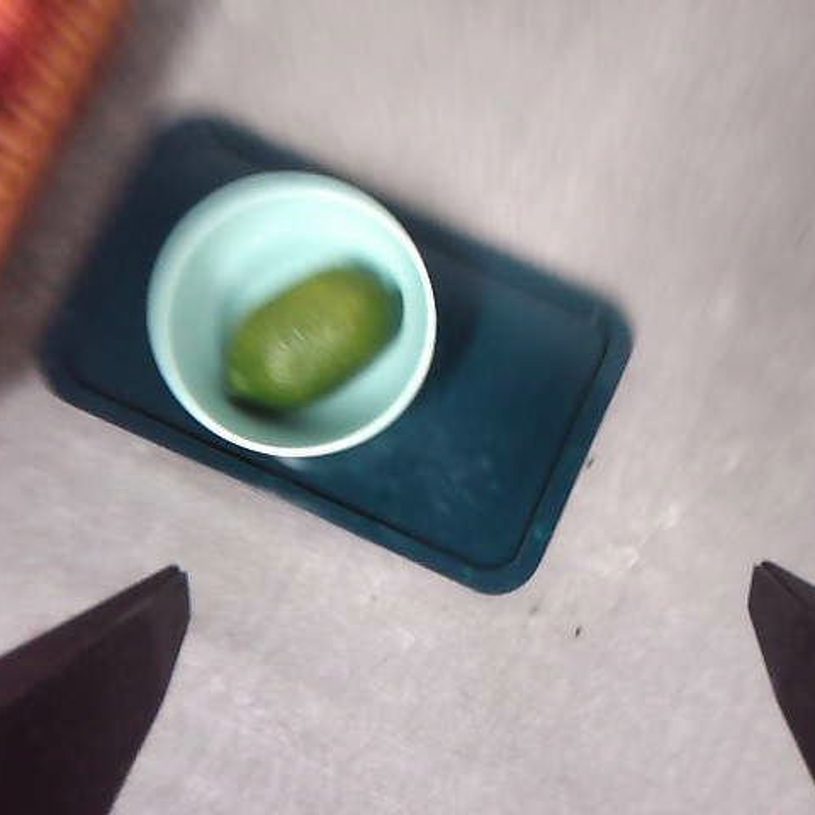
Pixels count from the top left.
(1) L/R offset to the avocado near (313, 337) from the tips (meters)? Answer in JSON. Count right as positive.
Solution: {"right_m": -0.068}
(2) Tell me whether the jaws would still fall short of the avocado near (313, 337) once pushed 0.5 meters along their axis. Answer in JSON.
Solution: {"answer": false}
